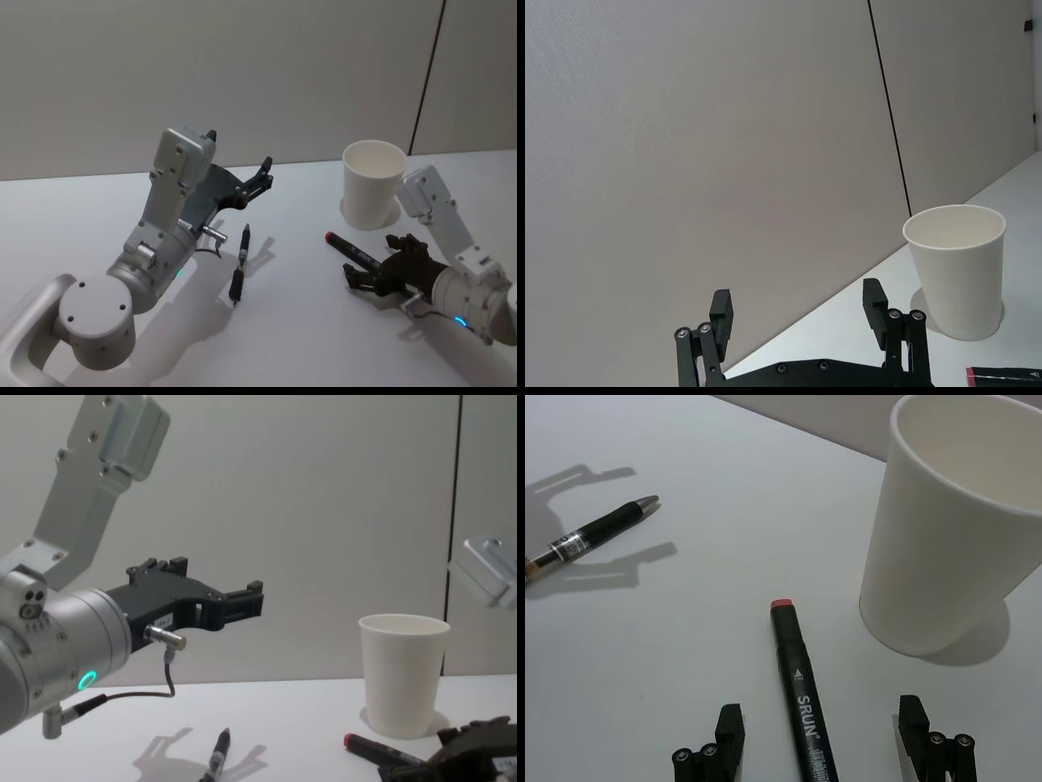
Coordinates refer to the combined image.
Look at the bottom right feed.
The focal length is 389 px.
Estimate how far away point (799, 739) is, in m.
0.172
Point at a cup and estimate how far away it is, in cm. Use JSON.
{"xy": [971, 527], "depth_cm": 12.9}
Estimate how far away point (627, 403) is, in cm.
34.3
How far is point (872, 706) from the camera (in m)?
0.203
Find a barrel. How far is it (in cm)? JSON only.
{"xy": [799, 687], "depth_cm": 18.6}
